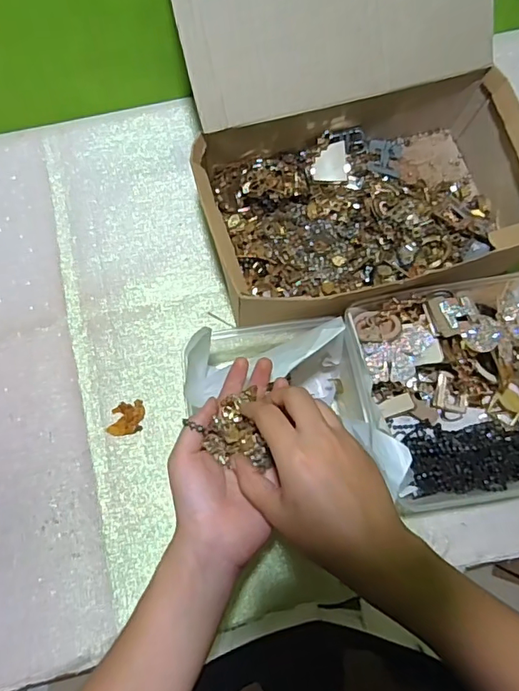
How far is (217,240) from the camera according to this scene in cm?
46.5

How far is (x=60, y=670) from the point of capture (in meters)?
0.450

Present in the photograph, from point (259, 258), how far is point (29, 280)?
263 millimetres

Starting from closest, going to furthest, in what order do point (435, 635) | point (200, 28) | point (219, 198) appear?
point (435, 635), point (200, 28), point (219, 198)

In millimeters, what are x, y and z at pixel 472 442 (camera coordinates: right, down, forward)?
(201, 90, 492)

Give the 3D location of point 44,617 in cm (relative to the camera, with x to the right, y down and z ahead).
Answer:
(-19.7, 24.7, 46.2)

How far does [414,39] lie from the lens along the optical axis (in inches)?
19.22

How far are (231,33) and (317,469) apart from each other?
1.349 feet

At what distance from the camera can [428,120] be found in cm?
60.0

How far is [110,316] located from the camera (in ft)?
1.783

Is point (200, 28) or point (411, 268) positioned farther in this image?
point (411, 268)

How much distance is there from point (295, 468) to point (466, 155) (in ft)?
1.553

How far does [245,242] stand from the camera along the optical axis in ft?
1.808

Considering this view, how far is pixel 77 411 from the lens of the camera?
1.693 feet

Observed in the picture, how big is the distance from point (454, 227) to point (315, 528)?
0.389 metres

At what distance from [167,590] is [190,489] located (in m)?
0.062

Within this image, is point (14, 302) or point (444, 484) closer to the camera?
point (444, 484)

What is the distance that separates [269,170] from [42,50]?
0.284m

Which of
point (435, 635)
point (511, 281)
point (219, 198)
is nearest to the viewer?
point (435, 635)

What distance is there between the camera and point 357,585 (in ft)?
0.978

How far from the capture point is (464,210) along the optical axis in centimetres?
57.2

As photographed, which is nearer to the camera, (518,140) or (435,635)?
(435,635)

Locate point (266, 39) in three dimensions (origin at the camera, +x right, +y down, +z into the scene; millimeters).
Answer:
(6, -301, 470)
